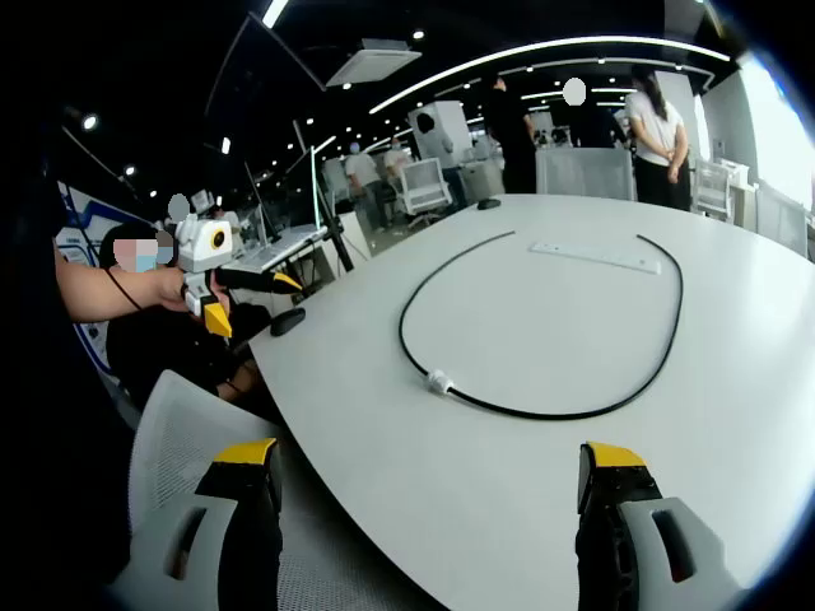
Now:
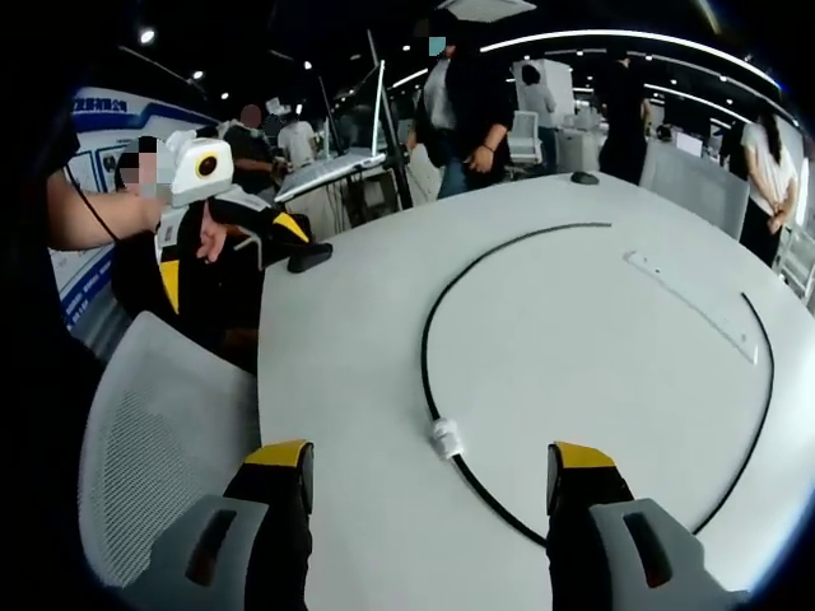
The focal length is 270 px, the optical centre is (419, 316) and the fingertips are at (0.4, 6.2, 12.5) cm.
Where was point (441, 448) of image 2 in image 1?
[438, 388]
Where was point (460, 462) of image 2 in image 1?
[454, 391]
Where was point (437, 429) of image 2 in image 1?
[430, 379]
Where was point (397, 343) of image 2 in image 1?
[382, 348]
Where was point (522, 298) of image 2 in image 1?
[459, 297]
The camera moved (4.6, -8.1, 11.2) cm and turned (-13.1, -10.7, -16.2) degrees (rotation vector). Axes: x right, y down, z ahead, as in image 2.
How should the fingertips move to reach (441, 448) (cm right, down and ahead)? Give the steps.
Match in image 1: (438, 388)
Lens distortion: too large to triangulate
Depth by eye ≈ 19.7 cm
Right of the camera ≈ 1.7 cm
Down from the camera ≈ 10.5 cm
From the fingertips = (right, down, depth) − fingertips = (1.7, 10.5, 19.7) − (0.4, 6.2, 12.5) = (1.3, 4.3, 7.2) cm
Would the fingertips close on that exact spot? no
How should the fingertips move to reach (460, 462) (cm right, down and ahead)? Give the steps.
Match in image 1: (454, 391)
Lens distortion: too large to triangulate
Depth by eye ≈ 18.6 cm
Right of the camera ≈ 3.1 cm
Down from the camera ≈ 11.3 cm
From the fingertips = (right, down, depth) − fingertips = (3.1, 11.3, 18.6) − (0.4, 6.2, 12.5) = (2.7, 5.1, 6.1) cm
Would the fingertips close on that exact spot? no
